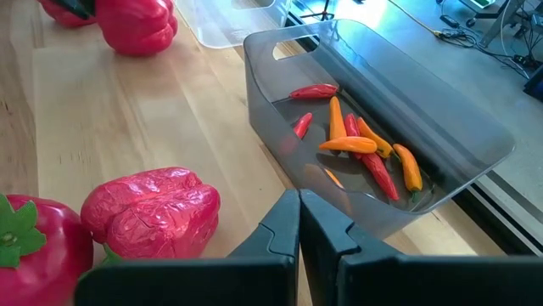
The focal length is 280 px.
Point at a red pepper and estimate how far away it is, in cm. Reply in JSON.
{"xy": [319, 90], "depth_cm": 31.3}
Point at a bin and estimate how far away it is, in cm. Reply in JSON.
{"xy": [421, 115], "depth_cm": 26.6}
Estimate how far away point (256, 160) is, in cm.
25.7
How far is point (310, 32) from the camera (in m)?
0.279
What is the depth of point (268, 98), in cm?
30.4
